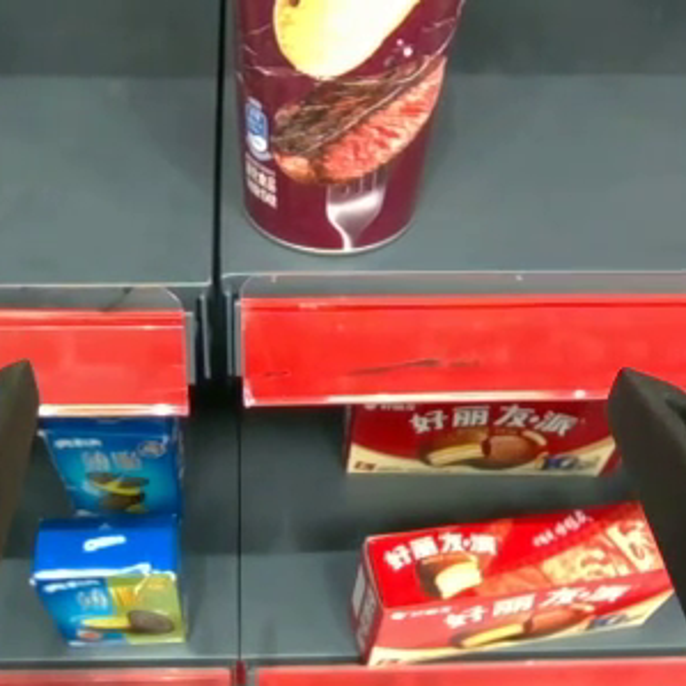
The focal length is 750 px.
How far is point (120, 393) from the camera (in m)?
0.256
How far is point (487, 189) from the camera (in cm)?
27.9
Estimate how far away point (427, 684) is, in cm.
51.1
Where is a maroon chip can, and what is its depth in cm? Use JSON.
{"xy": [340, 58], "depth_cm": 20.8}
